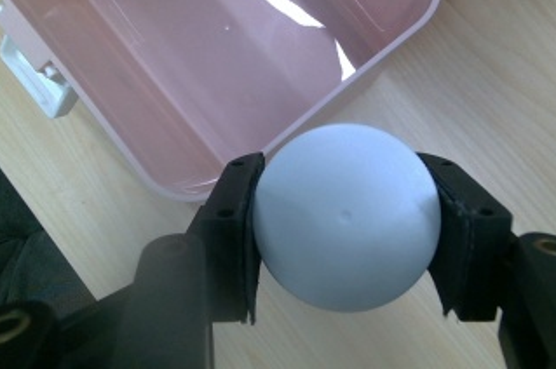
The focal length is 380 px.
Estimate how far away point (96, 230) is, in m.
0.292
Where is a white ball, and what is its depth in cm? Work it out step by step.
Position in the image: (347, 211)
Endpoints: (346, 126), (346, 310)
Size in the image = 310 - 126 = 184 px
Physical size ~ 4.1 cm
Depth = focal length * physical size / size in the image = 380 * 4.1 / 184 = 8.5 cm
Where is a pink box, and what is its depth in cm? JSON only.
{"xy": [206, 44], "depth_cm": 28.9}
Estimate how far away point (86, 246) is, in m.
0.292
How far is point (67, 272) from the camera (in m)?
0.368
